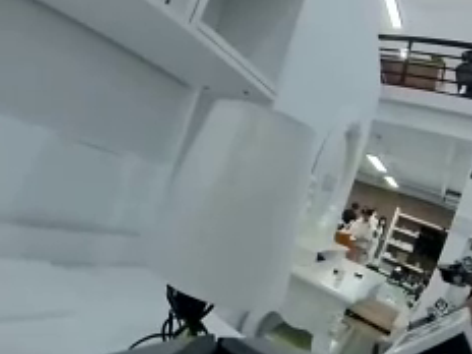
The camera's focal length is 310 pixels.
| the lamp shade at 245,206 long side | 17.2 centimeters |
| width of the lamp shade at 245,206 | 12.3 centimeters |
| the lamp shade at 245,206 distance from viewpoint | 25.4 centimeters |
